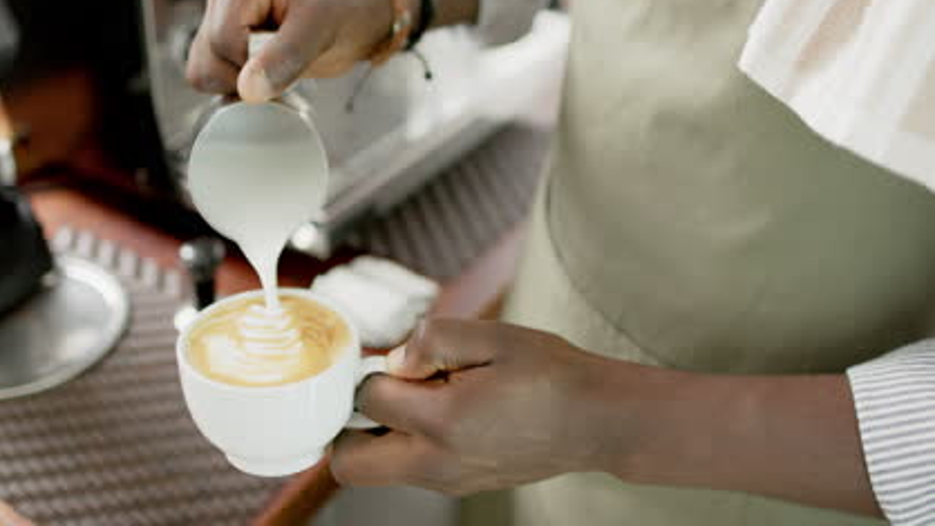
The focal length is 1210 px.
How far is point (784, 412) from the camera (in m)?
0.648
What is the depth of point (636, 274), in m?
0.791
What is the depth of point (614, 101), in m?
0.782
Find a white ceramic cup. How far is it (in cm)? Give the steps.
Position in the image: (278, 408)
Opposite edges: (191, 415), (383, 370)
Apparent size = √((383 − 191)² + (415 − 370)²) = 197 px
True size ≈ 10.8 cm
Depth = focal length × true size / apparent size = 1210 × 10.8 / 197 = 66.3 cm
